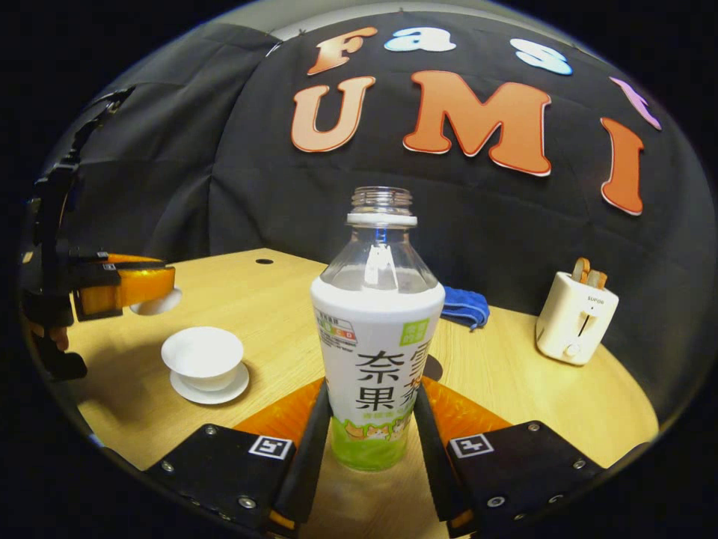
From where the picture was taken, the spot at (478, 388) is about 23 cm away.
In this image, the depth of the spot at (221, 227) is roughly 88 cm.
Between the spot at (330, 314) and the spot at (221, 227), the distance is 100 cm.
